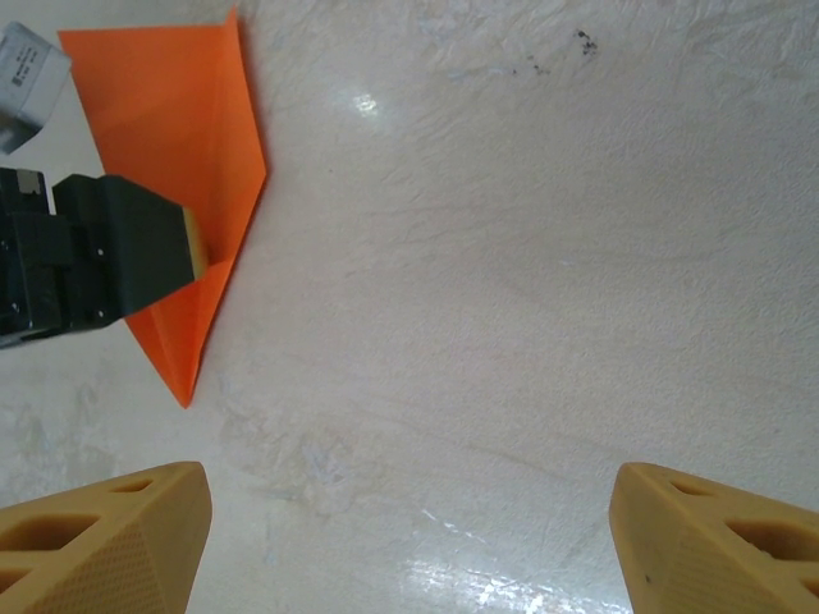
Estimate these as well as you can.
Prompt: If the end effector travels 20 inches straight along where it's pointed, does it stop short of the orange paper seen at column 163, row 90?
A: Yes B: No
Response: B: No

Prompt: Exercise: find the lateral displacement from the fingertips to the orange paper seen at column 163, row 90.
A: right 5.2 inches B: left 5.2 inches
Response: B: left 5.2 inches

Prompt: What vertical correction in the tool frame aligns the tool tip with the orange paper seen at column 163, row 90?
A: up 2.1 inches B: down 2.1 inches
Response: A: up 2.1 inches

